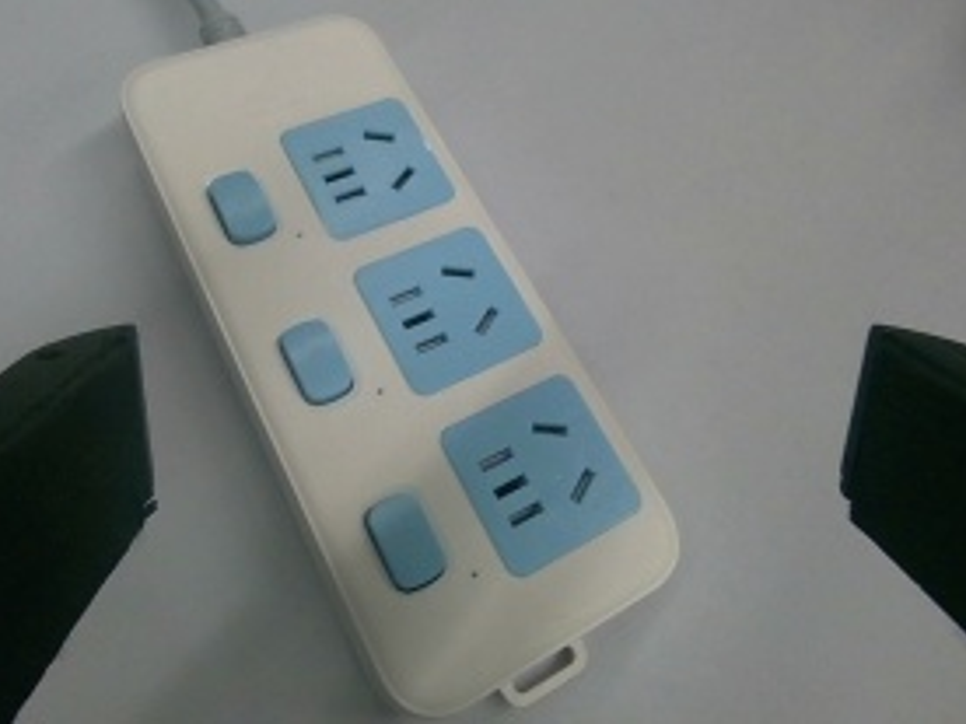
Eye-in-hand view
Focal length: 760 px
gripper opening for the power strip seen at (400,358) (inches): 2.8
